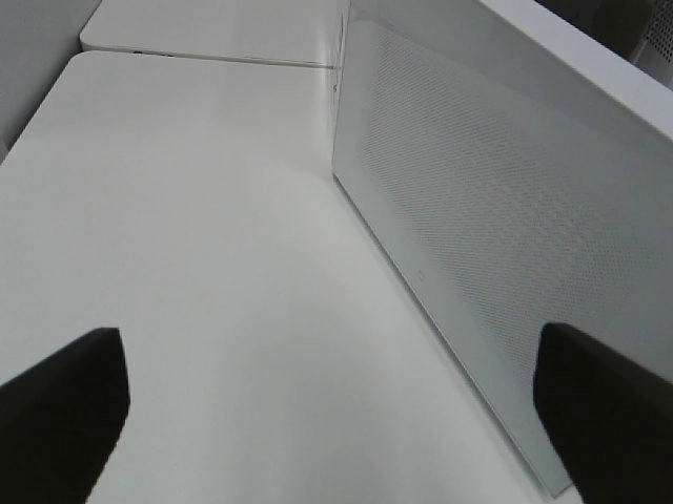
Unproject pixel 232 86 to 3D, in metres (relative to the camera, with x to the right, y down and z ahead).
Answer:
(-0.124, -0.175, 0.638)

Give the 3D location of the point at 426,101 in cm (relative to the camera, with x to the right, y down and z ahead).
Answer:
(6.2, -8.7, 35.2)

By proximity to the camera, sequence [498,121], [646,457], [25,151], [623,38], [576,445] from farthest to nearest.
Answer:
[25,151] > [623,38] > [498,121] > [576,445] > [646,457]

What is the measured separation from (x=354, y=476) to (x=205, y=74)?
19.83 inches

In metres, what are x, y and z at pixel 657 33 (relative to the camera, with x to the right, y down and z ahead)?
(0.271, -0.165, 0.439)

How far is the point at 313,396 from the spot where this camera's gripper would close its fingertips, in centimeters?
27.0

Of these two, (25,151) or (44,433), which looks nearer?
(44,433)

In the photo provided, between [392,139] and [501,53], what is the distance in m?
0.139

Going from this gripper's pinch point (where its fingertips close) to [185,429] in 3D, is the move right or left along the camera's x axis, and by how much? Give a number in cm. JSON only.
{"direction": "left", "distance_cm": 10.0}

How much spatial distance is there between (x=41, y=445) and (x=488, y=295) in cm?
30.0

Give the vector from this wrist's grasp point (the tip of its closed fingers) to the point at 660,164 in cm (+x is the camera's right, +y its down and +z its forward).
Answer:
(13.2, -5.8, 9.1)

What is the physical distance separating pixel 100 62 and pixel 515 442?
0.621 metres

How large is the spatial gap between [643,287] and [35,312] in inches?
16.16

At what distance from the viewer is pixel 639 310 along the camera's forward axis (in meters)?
0.241

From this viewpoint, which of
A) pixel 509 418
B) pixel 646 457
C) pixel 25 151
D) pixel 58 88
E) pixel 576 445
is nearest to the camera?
pixel 646 457

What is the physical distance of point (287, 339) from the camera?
1.330ft

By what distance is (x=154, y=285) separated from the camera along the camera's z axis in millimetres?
432

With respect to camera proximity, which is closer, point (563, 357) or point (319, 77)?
point (563, 357)

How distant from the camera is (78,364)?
0.324 ft

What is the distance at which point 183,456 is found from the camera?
1.121 feet

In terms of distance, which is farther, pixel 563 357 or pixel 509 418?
pixel 509 418

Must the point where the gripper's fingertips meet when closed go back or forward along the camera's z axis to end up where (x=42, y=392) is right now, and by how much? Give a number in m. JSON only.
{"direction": "back", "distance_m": 0.032}

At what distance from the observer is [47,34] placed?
0.614 metres

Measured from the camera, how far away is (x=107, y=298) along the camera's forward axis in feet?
1.380

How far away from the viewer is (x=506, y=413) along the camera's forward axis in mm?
368

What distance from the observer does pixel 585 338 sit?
0.352 ft

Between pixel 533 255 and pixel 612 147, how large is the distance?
8.4 cm
